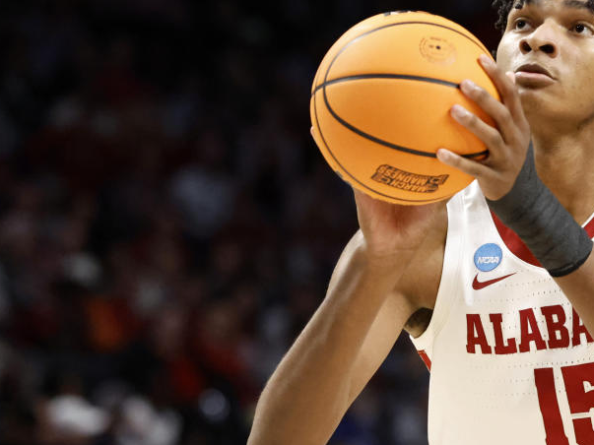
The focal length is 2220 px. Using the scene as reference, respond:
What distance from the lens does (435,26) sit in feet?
18.5

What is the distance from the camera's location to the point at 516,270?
6.65 m

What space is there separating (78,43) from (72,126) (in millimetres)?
1756

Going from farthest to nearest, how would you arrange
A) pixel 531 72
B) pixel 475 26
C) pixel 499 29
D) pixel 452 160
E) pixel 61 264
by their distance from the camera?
pixel 475 26 → pixel 61 264 → pixel 499 29 → pixel 531 72 → pixel 452 160

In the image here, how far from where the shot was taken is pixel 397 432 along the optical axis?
17.5 m

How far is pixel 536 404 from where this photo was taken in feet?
21.2

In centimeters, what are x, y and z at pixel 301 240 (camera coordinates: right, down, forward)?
(4, 16, 1995)

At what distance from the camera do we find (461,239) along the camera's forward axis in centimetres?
689

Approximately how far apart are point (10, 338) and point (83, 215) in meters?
2.24

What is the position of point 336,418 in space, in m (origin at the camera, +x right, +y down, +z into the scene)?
(0.11, 0.55, 6.25)

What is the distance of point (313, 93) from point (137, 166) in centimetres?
1383

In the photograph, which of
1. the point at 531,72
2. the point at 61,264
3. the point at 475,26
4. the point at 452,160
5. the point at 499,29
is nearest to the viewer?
the point at 452,160

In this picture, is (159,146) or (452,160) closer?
(452,160)

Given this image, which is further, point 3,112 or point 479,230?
point 3,112

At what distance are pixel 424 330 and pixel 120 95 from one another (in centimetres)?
1361

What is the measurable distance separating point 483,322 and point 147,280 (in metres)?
11.3

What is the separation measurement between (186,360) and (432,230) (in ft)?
33.5

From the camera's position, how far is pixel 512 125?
16.4 feet

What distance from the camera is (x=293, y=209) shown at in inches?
804

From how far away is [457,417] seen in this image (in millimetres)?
6735

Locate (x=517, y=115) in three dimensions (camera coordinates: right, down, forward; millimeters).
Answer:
(502, -243, 5037)

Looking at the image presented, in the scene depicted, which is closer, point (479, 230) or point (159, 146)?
point (479, 230)

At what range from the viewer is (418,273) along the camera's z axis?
6786 millimetres
